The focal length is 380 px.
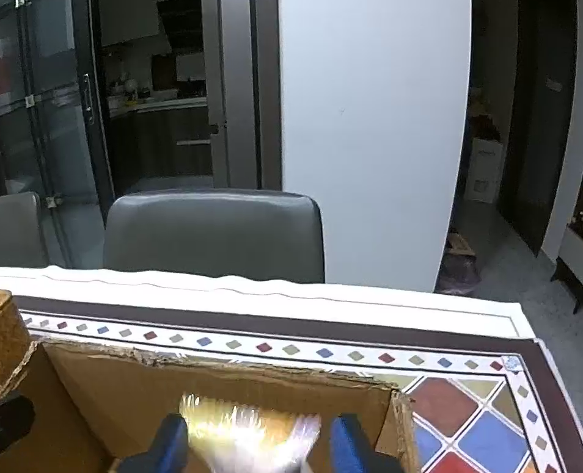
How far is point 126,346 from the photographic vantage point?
1.359 feet

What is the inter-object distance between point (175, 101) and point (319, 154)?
2.362m

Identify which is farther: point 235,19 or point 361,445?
point 235,19

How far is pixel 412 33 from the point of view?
1.002 meters

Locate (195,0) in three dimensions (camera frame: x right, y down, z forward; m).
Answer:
(-0.749, -2.120, 2.764)

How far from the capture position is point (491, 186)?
10.000 ft

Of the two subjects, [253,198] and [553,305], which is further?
[553,305]

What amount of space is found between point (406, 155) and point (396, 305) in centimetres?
80.2

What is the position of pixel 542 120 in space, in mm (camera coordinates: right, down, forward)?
(1857, -978, 2285)

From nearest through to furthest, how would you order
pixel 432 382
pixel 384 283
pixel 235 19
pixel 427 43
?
pixel 432 382, pixel 427 43, pixel 235 19, pixel 384 283

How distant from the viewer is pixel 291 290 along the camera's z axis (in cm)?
52.9

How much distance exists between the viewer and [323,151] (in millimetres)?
1206

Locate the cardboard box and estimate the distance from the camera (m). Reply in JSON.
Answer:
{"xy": [229, 389], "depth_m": 0.195}

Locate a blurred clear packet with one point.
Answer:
(254, 450)

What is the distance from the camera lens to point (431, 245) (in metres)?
1.301

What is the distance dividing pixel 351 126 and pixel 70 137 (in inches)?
44.94

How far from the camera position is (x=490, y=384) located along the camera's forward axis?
366 mm

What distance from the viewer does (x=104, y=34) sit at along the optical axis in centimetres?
289.8

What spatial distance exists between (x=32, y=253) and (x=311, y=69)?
0.922m
